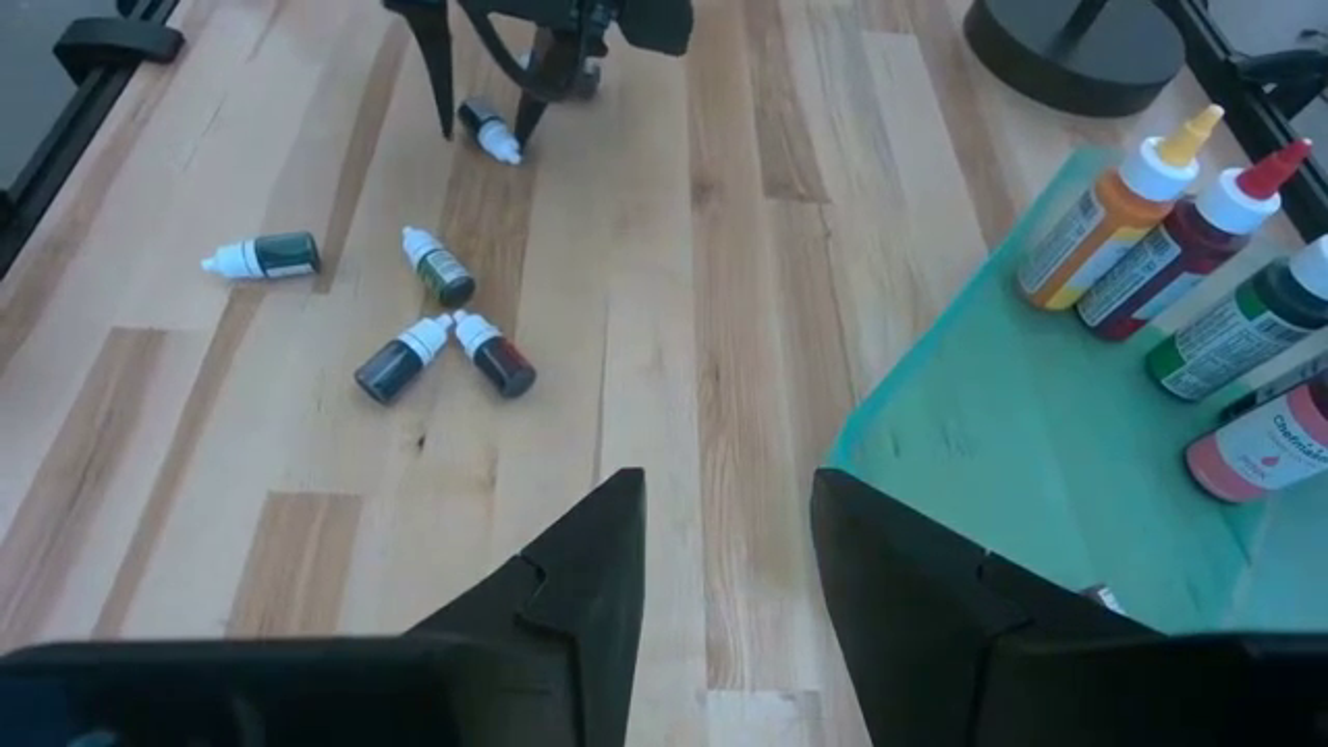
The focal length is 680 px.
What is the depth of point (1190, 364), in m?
0.335
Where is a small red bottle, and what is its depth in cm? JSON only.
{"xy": [1214, 218], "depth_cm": 29.6}
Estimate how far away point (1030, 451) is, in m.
0.325
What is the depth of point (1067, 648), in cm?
4.9
